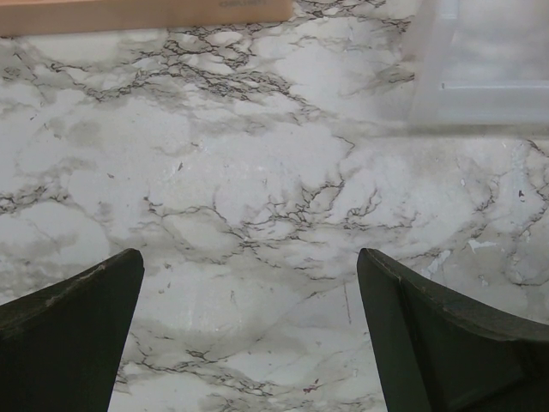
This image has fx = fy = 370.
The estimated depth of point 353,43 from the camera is 26.5cm.
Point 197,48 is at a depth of 27.6cm.
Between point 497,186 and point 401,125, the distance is 7.8cm.
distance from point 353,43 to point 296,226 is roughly 13.6cm
